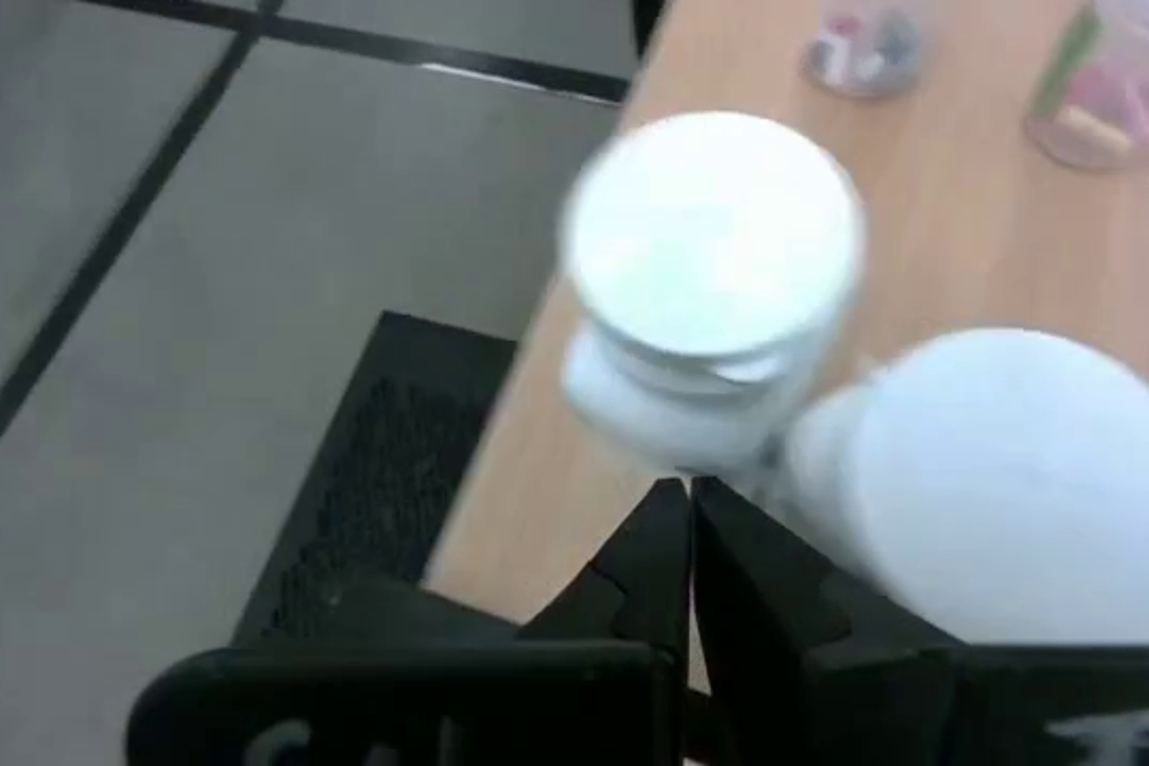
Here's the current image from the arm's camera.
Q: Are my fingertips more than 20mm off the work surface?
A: yes
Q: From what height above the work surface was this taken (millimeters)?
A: 154mm
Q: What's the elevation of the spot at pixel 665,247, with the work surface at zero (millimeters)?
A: 83mm
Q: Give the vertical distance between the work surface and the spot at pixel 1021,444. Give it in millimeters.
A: 80mm
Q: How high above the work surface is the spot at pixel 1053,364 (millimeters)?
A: 79mm
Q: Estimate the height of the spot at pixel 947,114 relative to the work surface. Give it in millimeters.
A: 0mm
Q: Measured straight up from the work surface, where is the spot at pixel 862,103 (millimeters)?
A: 0mm
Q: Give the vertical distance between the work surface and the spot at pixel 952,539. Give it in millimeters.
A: 79mm
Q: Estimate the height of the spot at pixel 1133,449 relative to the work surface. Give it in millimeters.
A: 80mm
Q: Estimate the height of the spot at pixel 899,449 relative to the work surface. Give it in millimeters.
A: 79mm
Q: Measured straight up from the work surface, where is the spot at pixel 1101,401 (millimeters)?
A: 80mm
